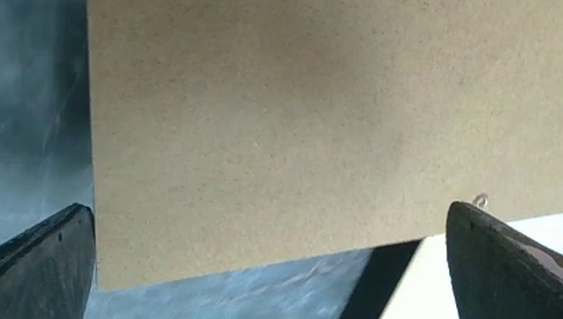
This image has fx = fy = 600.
Which has the larger depth value, point <352, 301> or point <494, 104>?
Point <352, 301>
how far away is point <13, 276> from the camera in this shot
No need to be exact.
4 inches
Is point <125, 29> nearer to the point the photo was taken from than point <33, 110>? Write 1 for yes and 0 for no.
1
depth from camera for point <517, 70>
No need to be exact.
7 inches
Tell me the distance from the camera to point <88, 214>. No need to be exact.
6 inches
From point <88, 214>, how far is point <494, 104>? No need to be exact.
5 inches
